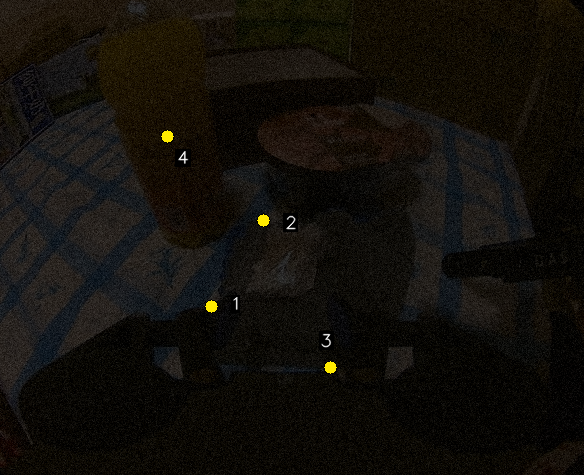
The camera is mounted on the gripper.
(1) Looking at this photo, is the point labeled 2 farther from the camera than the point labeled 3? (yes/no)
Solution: yes
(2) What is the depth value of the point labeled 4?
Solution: 185 millimeters
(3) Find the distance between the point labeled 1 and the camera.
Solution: 237 millimeters
